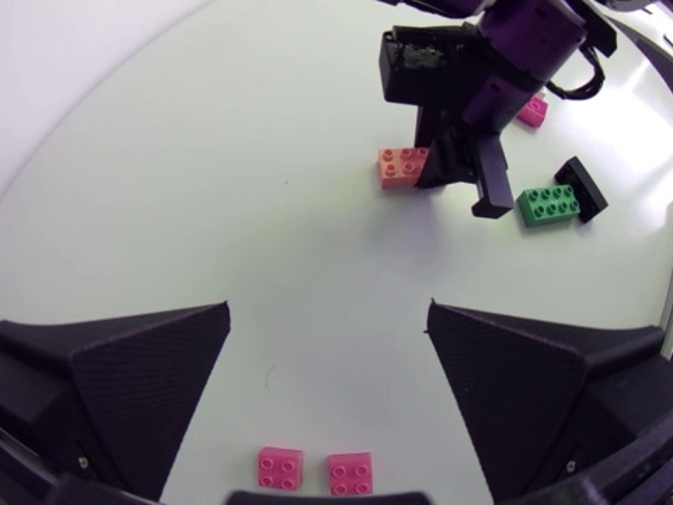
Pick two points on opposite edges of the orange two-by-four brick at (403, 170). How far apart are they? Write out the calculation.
Real size: about 3.6 cm
Edge pixels: (403, 147), (403, 187)
Size in the image = 187 - 147 = 40 px
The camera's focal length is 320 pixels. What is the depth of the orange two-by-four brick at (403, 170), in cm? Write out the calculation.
Depth = focal length * real size / size in the image = 320 * 3.6 / 40 = 28.8 cm
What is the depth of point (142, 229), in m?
0.30
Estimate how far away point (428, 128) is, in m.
0.27
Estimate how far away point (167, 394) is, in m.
0.07
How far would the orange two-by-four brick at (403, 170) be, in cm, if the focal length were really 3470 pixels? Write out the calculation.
Depth = focal length * real size / size in the image = 3470 * 3.6 / 40 = 312.3 cm
